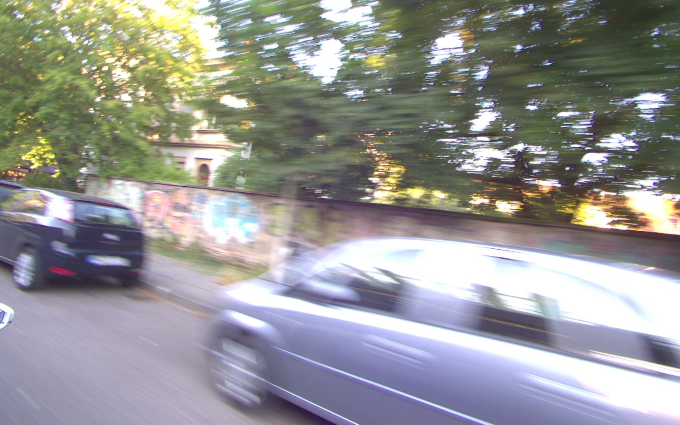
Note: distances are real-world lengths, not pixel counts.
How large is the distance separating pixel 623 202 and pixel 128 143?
57.4ft

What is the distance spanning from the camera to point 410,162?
18.7 feet

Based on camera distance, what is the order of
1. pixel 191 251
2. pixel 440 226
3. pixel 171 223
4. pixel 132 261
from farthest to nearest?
pixel 171 223
pixel 191 251
pixel 440 226
pixel 132 261

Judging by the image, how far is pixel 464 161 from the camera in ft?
20.2

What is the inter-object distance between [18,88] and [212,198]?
374 inches

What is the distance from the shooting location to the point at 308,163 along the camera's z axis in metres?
6.28

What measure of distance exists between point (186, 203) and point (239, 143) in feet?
15.4

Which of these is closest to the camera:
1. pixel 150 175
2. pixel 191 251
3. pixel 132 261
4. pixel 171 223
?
pixel 132 261

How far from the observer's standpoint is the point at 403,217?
7371 mm

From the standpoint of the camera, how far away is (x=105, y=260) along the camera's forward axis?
548 cm

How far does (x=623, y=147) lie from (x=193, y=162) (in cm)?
2070

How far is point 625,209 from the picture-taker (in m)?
10.3

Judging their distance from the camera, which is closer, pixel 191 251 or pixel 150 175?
pixel 191 251

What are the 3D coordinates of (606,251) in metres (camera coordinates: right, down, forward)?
(4.21, 0.45, 5.55)

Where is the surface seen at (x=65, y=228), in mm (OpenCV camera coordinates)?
(-4004, 93, 5068)

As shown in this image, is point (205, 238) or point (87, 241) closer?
point (87, 241)

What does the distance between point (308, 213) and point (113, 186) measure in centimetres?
927

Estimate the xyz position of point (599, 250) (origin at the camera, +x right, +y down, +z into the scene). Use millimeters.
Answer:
(4130, 444, 5592)

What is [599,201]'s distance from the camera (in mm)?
11534

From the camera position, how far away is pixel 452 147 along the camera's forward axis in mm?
6063

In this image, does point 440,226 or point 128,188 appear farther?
point 128,188

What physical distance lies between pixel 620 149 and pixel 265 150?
564 cm

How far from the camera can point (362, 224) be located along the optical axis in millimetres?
7814
